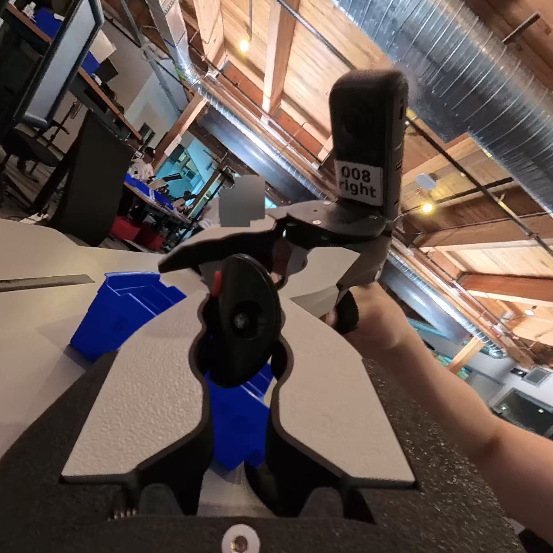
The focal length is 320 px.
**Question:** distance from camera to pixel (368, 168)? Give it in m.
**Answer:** Close to 0.236m.

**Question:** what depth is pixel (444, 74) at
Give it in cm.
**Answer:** It's roughly 235.9cm from the lens.

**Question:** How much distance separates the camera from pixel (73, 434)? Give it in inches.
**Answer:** The camera is 2.4in from pixel (73, 434).

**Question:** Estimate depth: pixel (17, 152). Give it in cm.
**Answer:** I'd estimate 245.6cm.

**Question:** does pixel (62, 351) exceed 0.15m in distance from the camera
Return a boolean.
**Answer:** true

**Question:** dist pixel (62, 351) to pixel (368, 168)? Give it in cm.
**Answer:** 36.8cm

